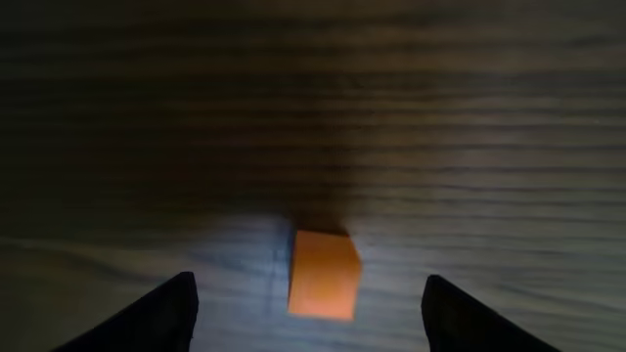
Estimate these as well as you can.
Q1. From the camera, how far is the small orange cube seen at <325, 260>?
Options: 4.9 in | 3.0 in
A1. 4.9 in

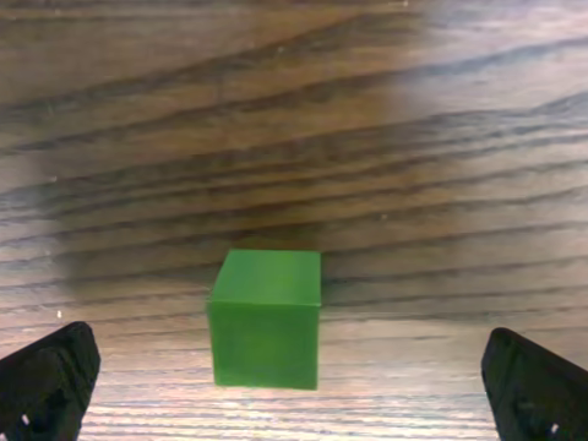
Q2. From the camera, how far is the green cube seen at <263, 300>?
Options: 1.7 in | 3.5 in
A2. 3.5 in

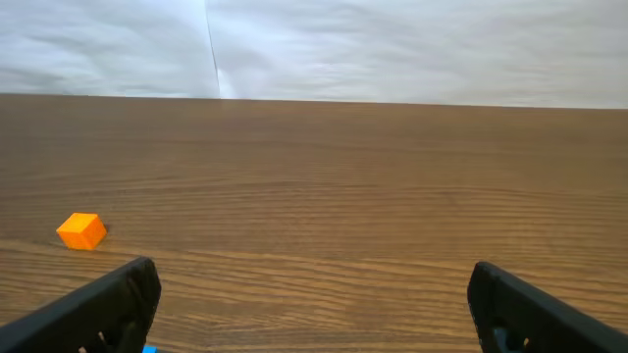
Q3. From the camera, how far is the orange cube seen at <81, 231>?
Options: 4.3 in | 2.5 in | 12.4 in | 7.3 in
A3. 12.4 in

